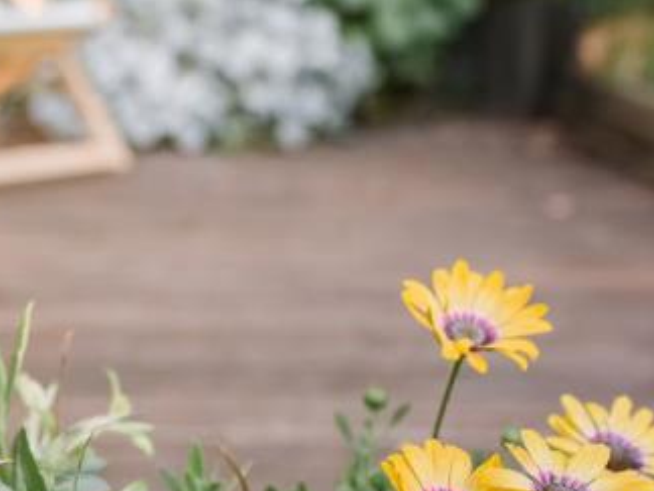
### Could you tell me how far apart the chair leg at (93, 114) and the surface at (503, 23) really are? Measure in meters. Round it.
about 1.5 m

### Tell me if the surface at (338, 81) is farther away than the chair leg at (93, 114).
yes

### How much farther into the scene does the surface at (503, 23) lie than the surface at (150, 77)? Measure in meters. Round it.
about 0.7 m

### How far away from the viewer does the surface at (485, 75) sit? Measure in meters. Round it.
about 5.1 m

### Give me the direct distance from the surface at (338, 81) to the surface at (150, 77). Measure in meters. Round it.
about 0.5 m

